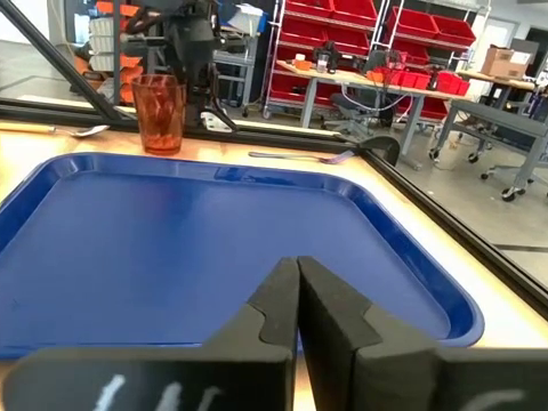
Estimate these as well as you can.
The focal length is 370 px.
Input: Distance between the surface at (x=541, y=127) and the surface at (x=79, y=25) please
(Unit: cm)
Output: Approximately 426.6 cm.
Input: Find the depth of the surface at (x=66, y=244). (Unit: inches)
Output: 13.4 in.
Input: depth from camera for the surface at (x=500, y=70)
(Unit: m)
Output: 3.419 m, roughly.
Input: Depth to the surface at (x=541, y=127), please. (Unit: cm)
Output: Around 297.6 cm.
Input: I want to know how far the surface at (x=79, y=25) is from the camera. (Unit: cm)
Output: It's about 360.7 cm away.
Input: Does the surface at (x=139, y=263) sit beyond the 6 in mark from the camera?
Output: Yes.
